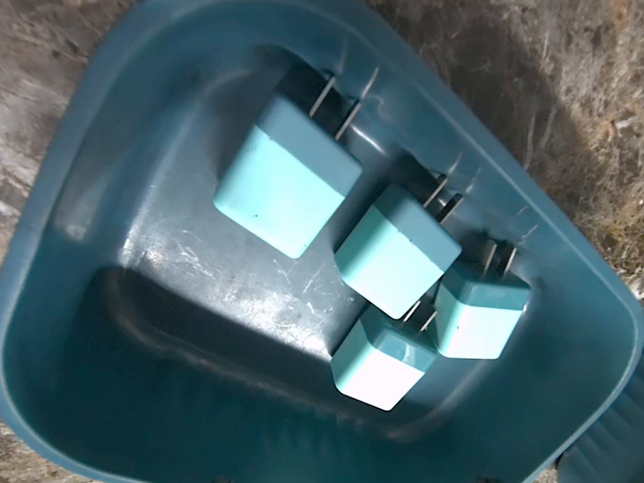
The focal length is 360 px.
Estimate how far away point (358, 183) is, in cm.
16.7
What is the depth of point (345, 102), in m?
0.144
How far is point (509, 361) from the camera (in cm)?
23.1
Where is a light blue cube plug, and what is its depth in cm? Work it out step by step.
Position in the image: (288, 181)
Edges: (251, 232), (322, 128)
Span in pixels = sqrt((322 - 251)**2 + (232 - 128)**2) = 126 px
True span ~ 4.4 cm
Depth = focal length * true span / span in pixels = 360 * 4.4 / 126 = 12.6 cm
